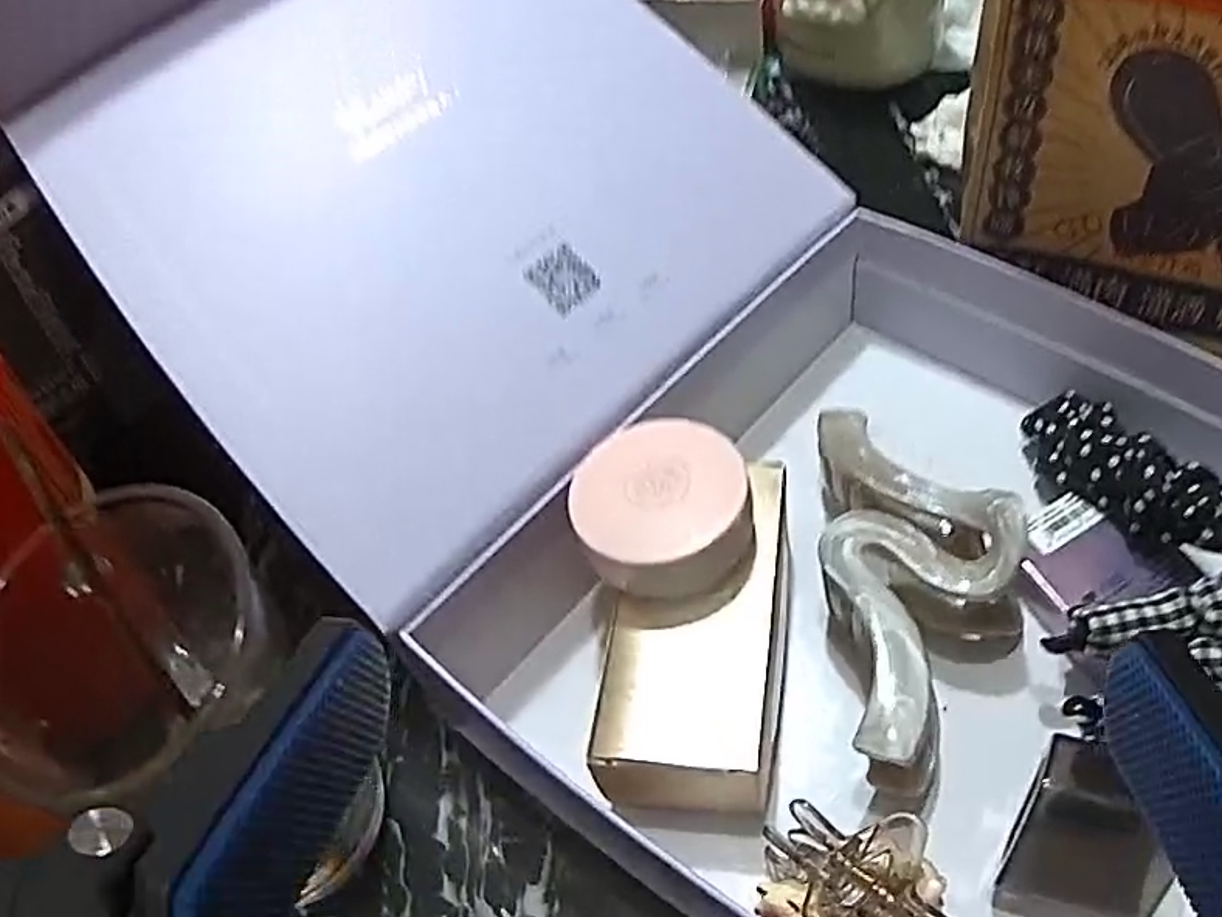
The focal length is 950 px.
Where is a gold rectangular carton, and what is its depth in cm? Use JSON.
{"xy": [686, 694], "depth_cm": 23.6}
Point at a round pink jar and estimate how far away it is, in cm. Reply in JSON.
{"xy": [661, 514], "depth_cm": 25.0}
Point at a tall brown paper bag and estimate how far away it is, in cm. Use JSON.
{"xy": [1207, 59], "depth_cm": 26.9}
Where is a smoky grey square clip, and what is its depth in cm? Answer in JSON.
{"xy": [1077, 829], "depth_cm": 20.5}
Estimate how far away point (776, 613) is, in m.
0.260
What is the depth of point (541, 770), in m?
0.213
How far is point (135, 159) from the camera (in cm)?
25.6
